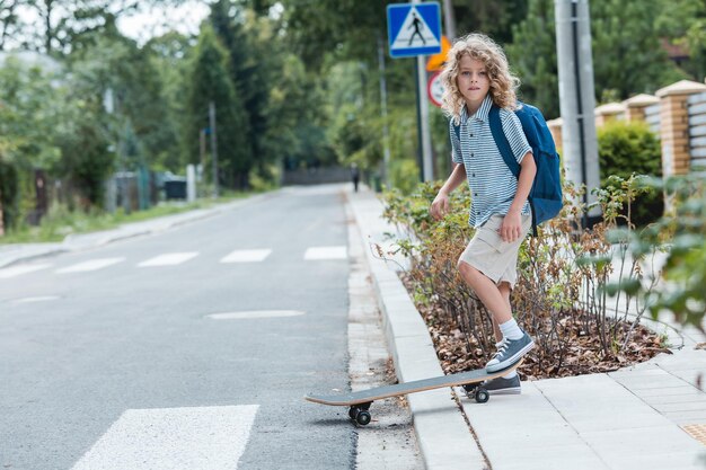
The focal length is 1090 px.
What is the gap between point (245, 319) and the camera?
10398 mm

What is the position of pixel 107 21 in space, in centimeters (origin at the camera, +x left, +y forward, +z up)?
(1292, 5716, 1123)

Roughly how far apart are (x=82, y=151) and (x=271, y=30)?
8726 mm

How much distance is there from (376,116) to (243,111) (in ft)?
118

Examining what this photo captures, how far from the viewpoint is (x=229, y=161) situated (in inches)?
3031

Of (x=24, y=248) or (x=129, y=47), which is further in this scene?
(x=129, y=47)

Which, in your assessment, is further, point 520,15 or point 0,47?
point 0,47

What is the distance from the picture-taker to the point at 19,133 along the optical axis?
95.7ft

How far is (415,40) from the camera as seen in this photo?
13.4m

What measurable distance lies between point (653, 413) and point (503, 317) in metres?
0.95

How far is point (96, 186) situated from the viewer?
126ft

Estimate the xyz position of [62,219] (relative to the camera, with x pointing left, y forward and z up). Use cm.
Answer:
(901, 3366, 49)

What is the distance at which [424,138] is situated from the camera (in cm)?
1594

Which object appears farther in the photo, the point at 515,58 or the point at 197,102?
the point at 197,102

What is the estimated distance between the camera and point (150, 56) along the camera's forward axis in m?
56.1

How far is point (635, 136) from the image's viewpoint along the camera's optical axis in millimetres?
16531

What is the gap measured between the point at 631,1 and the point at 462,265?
26439mm

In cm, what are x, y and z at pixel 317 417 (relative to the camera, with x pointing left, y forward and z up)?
(19, 589, -99)

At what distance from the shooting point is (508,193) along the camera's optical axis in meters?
5.49

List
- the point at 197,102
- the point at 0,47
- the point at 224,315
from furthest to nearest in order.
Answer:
the point at 197,102
the point at 0,47
the point at 224,315

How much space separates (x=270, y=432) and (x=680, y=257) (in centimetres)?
364

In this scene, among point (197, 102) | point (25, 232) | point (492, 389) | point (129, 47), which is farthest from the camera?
point (197, 102)

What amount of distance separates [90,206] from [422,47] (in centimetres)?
2660
